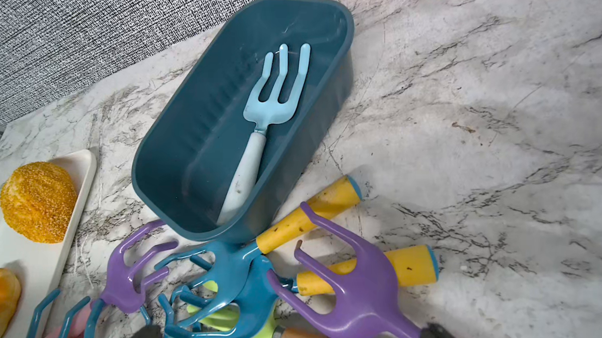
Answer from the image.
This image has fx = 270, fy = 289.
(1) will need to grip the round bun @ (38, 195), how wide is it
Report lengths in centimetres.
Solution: 10.3
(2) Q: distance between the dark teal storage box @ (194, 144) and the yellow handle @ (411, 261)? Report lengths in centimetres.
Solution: 26.3
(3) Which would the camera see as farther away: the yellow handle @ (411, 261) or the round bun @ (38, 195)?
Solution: round bun
